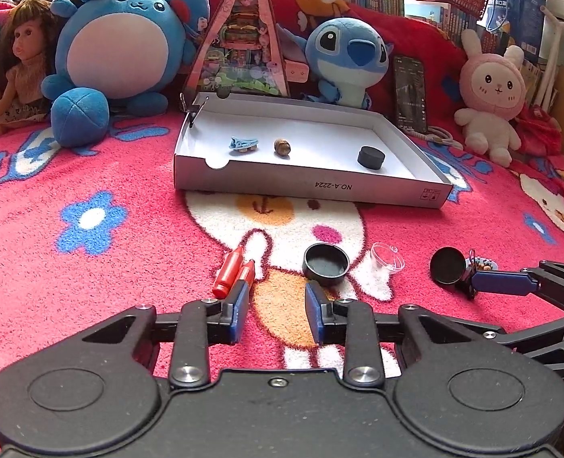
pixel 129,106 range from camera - 38.0 centimetres
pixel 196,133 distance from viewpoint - 34.9 centimetres
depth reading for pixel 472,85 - 49.8 centimetres
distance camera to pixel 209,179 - 25.6 centimetres
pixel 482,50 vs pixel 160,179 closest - pixel 160,179
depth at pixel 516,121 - 53.6 centimetres
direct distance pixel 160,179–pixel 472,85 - 63.3 centimetres
